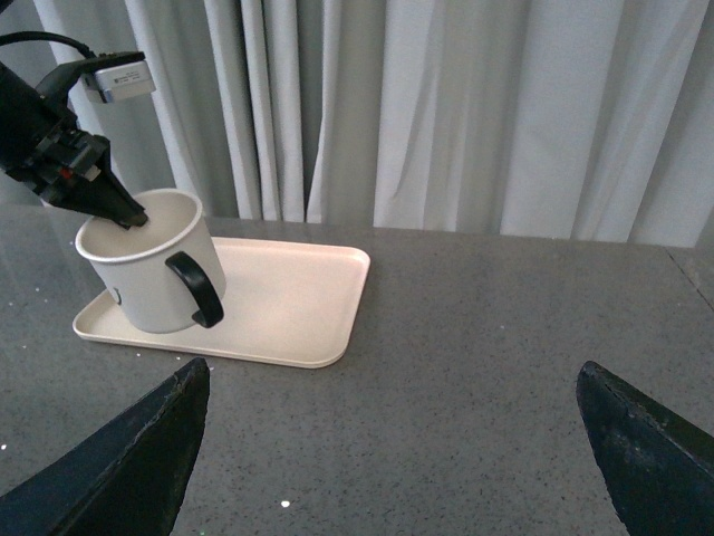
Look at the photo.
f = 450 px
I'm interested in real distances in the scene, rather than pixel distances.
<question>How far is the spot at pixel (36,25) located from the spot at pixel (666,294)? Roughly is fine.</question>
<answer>Somewhere around 94 cm.</answer>
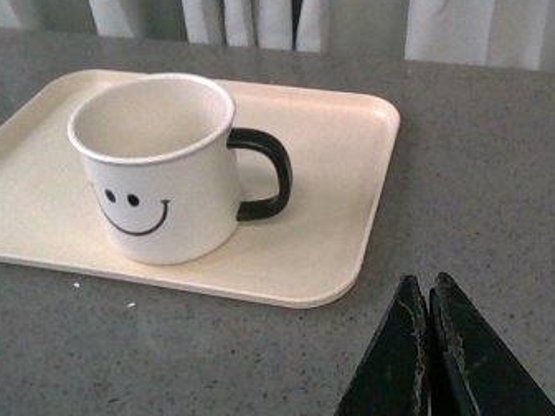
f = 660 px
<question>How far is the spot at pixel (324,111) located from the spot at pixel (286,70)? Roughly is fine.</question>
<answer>Somewhere around 9 cm.</answer>
